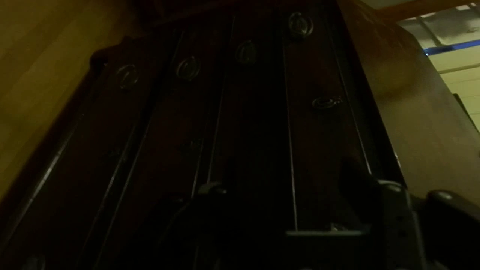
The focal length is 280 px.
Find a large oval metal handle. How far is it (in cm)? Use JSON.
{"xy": [300, 23], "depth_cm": 64.4}
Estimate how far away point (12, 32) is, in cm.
72.7
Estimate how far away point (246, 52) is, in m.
0.66
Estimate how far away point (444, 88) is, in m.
0.67
